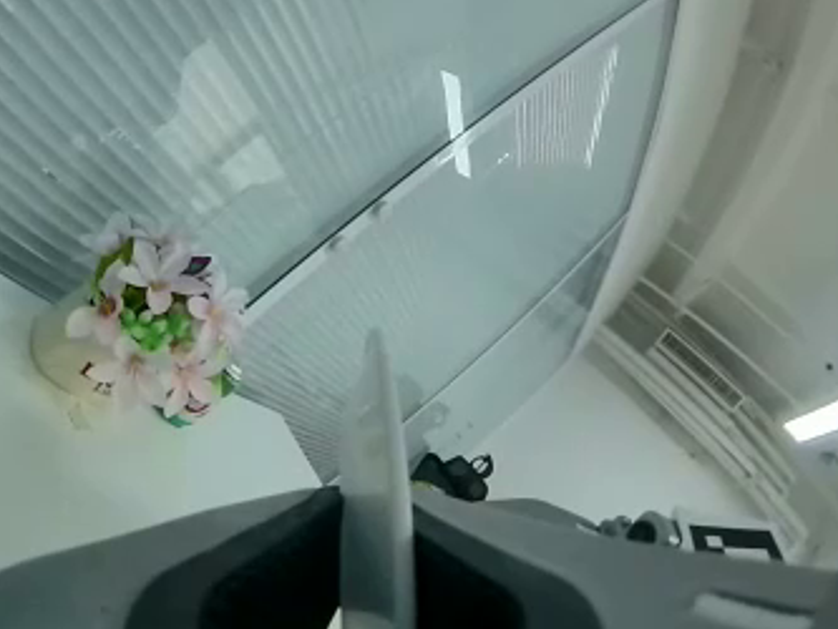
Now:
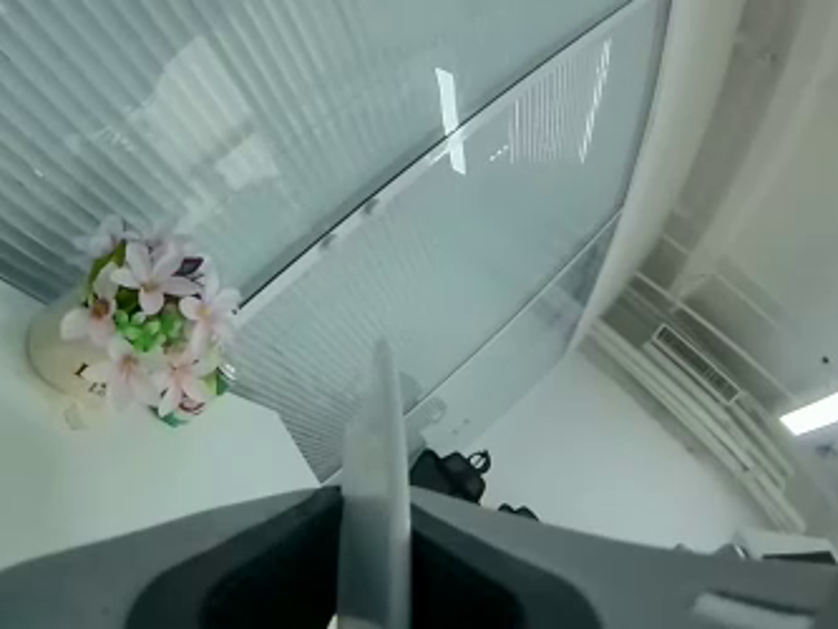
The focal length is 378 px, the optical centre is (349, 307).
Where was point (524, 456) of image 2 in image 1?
[527, 460]
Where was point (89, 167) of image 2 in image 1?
[97, 165]
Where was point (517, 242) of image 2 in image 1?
[522, 246]
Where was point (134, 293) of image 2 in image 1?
[141, 291]
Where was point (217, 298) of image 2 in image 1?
[225, 297]
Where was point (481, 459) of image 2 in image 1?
[484, 463]
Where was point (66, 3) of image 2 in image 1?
[76, 1]
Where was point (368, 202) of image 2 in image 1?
[375, 204]
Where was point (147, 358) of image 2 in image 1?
[153, 357]
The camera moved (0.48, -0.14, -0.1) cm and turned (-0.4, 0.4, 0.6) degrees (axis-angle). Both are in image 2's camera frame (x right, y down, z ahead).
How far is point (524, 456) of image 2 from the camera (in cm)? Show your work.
Match in image 1: (527, 460)
Lens distortion: too large to triangulate
Depth ≈ 313.0 cm
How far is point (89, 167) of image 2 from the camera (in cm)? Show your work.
Match in image 1: (97, 165)
Lens distortion: too large to triangulate
Depth ≈ 36.9 cm
